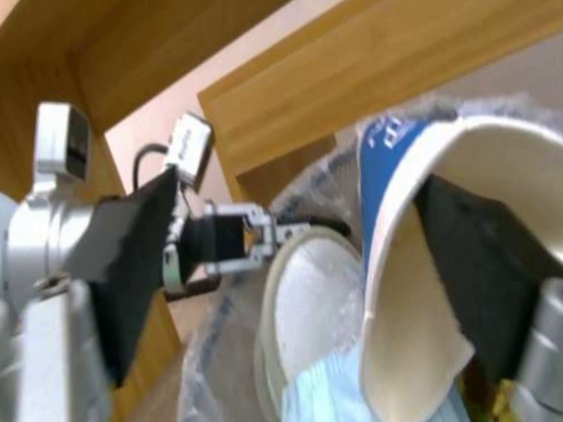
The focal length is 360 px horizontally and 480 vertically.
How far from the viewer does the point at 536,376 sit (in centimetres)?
8.5

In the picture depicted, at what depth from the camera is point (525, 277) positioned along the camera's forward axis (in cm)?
8.6

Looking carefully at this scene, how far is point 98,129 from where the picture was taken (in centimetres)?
101.0

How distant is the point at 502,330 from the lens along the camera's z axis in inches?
3.64

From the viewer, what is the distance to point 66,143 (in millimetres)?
252

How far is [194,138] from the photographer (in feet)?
0.83

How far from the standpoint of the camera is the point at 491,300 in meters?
0.10

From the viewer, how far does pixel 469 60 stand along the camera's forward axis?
11.80 inches

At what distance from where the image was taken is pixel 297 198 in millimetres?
261
